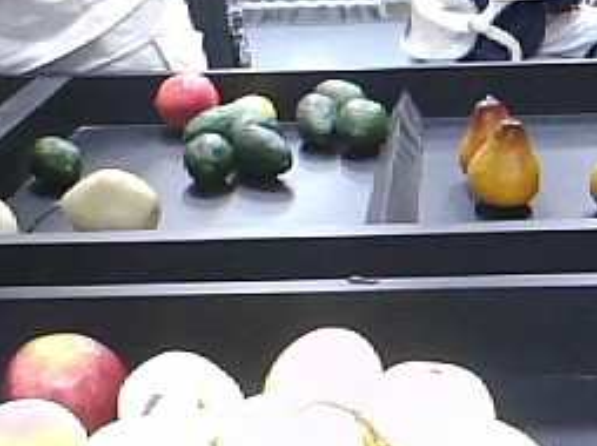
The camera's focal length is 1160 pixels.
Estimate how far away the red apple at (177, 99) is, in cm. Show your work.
Physical size ≈ 7.9 cm
Edge pixels: (157, 113), (208, 80)
Apparent size = √((208 - 157)² + (113 - 80)²) = 61 px
Distance from the camera = focal length × physical size / apparent size = 1160 × 7.9 / 61 = 150.2 cm
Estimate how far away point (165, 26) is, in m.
1.96
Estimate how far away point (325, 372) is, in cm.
70.4
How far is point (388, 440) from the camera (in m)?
0.65
